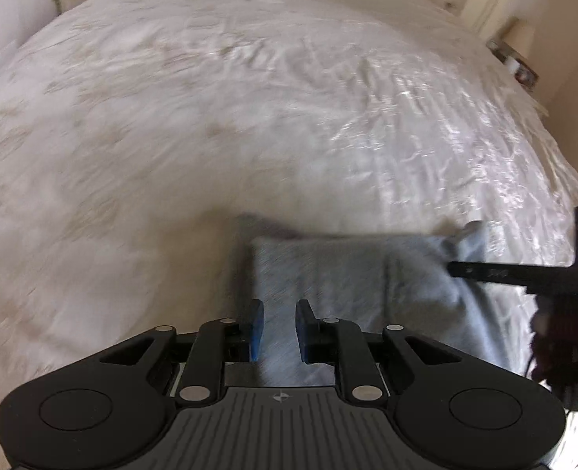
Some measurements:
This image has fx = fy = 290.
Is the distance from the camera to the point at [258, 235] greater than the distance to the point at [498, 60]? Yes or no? no
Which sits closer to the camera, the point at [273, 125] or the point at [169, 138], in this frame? point at [169, 138]
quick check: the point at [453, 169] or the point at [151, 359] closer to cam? point at [151, 359]
